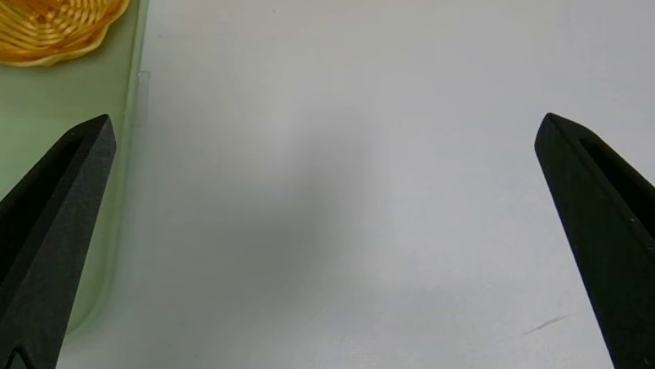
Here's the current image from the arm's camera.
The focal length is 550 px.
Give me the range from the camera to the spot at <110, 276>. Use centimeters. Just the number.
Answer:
24.7
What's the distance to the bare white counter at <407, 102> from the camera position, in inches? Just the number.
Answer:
11.1
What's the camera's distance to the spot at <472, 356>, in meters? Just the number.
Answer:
0.251
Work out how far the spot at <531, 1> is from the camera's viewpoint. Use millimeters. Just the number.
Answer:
304
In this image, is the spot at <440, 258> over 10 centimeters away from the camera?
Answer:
yes
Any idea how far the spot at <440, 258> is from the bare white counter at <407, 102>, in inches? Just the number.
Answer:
3.1
